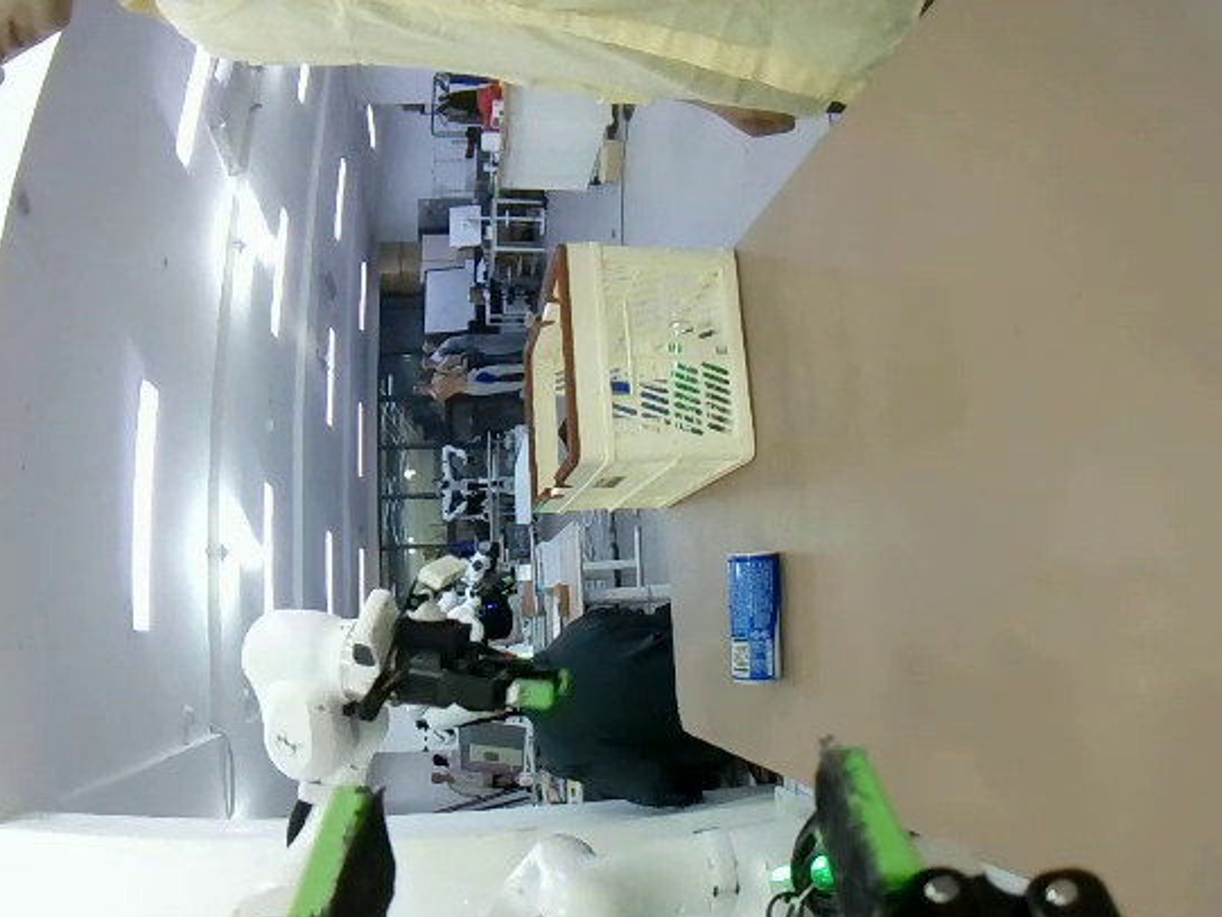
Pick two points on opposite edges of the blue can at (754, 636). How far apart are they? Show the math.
Real size ≈ 13.3 cm
Endpoints: (754, 554), (754, 683)
Size in pixels = 683 − 554 = 129 px
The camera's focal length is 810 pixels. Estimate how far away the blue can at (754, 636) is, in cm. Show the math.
Depth = focal length × real size / size in pixels = 810 × 13.3 / 129 = 83.5 cm
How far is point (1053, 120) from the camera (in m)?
0.38
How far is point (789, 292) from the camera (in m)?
0.76
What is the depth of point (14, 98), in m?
1.73
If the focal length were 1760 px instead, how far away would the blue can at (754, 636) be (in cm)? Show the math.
Depth = focal length × real size / size in pixels = 1760 × 13.3 / 129 = 181.5 cm
